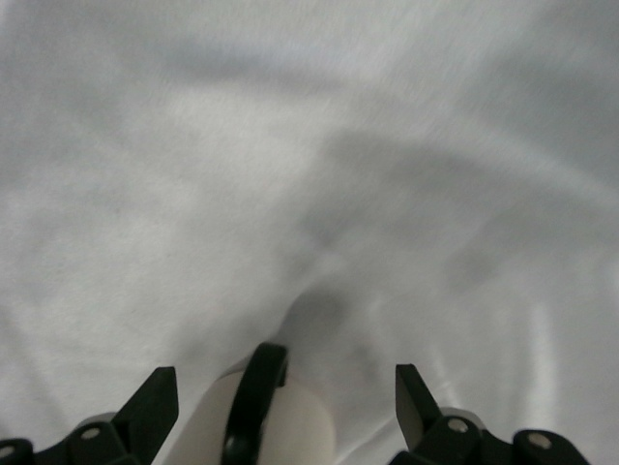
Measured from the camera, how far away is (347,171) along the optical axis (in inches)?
7.40

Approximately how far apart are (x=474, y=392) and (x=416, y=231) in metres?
0.106

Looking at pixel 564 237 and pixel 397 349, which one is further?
pixel 397 349

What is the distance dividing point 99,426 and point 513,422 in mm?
221

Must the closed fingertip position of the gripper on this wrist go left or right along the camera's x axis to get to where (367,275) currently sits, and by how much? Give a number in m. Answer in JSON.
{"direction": "right", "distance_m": 0.041}

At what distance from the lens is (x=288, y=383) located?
22.8 cm

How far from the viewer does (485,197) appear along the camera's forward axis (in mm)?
182

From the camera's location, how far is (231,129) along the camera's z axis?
190 mm

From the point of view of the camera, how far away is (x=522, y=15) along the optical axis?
0.156 metres

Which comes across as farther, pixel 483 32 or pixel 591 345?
pixel 591 345

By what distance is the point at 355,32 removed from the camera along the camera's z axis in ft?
0.550

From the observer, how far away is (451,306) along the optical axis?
20.2 centimetres

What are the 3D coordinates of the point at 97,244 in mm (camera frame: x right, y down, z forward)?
(-129, 6, 224)

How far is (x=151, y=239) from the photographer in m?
0.217

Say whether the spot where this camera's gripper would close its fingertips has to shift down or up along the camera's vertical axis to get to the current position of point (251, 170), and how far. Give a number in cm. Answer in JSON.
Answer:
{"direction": "up", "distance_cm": 9.3}

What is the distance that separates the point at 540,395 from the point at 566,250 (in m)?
0.089

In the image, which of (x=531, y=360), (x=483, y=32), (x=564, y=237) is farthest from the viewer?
(x=531, y=360)

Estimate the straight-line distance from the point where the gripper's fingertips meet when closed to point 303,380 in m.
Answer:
0.076

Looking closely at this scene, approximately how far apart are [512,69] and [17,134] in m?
0.258

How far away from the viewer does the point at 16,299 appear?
9.71 inches

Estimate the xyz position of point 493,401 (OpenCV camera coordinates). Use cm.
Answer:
(10.7, 9.8, 21.7)

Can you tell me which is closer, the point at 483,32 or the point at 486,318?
the point at 483,32

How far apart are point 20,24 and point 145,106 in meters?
0.074

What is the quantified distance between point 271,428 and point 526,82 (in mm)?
194

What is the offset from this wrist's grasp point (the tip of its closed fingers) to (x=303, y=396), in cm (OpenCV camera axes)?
(0.6, 3.4, 5.2)

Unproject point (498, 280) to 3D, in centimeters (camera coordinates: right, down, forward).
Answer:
(9.7, 2.4, 19.4)

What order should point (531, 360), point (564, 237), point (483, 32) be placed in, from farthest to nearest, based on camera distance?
point (531, 360), point (564, 237), point (483, 32)
